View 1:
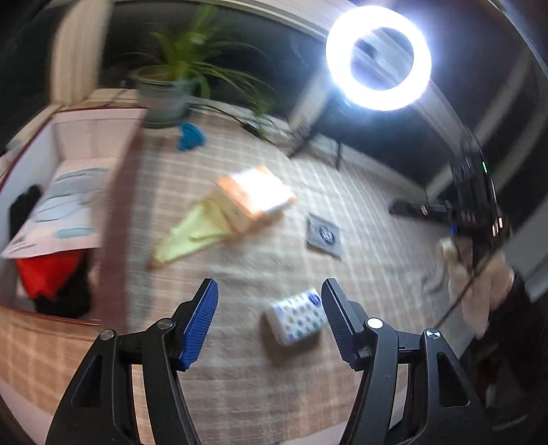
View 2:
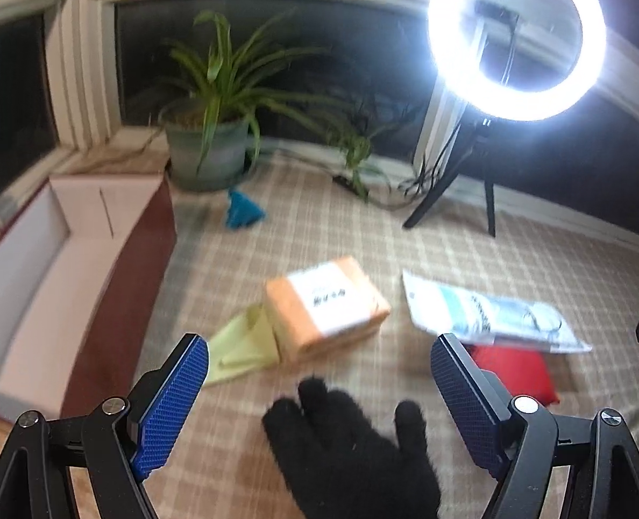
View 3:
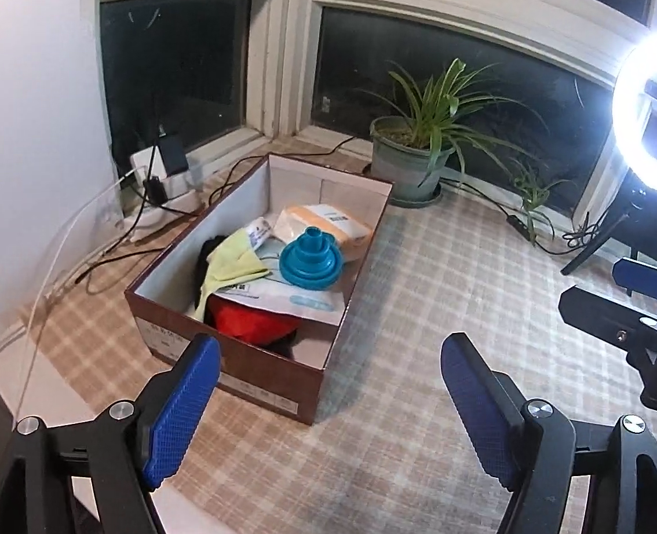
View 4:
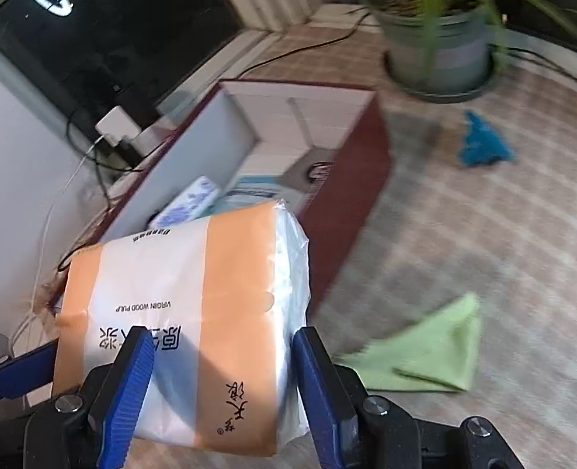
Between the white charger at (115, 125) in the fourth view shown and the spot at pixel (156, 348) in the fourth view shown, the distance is 43 cm.
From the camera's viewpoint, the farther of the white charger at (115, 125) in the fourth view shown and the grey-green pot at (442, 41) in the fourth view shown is the white charger.
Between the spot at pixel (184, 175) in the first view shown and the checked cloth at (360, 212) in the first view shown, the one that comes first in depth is the spot at pixel (184, 175) in the first view shown.
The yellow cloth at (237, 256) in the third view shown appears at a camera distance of 35 cm.
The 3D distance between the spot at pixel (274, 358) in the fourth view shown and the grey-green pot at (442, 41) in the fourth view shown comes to 34 cm.
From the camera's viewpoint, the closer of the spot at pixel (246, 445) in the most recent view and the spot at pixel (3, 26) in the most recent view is the spot at pixel (246, 445) in the most recent view.
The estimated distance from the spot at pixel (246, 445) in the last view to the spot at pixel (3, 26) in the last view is 52 cm.
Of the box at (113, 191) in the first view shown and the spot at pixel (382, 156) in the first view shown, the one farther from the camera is the spot at pixel (382, 156) in the first view shown.
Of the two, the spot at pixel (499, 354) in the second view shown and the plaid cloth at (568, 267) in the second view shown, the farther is the plaid cloth at (568, 267) in the second view shown.
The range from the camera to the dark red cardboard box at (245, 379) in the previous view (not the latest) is 29 cm.
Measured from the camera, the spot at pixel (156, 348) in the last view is 11 cm away.
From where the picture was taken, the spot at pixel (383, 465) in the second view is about 21 cm away.
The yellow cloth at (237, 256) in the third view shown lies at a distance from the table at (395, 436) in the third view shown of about 24 cm.
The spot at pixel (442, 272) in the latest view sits 28 cm from the camera.
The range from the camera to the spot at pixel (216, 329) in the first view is 21 cm.
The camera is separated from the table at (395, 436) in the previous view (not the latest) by 31 cm.
